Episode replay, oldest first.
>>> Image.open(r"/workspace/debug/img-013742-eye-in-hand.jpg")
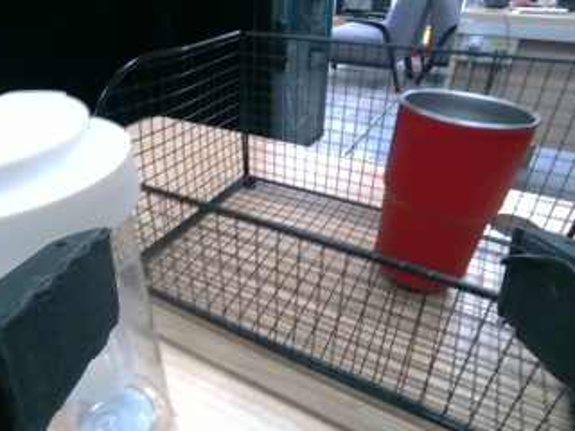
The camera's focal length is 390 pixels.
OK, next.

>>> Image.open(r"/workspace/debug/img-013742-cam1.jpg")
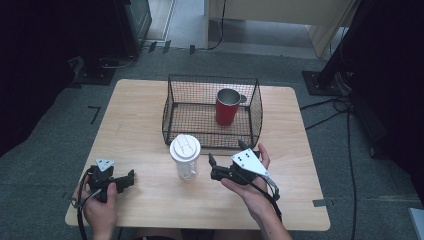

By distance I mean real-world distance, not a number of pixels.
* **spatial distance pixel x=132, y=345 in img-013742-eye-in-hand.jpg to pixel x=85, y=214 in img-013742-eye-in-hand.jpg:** 2.9 in
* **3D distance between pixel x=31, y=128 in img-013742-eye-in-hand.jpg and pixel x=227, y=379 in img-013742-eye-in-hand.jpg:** 7.3 in
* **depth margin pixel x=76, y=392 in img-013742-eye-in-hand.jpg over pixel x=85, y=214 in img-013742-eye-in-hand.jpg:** 1.2 in
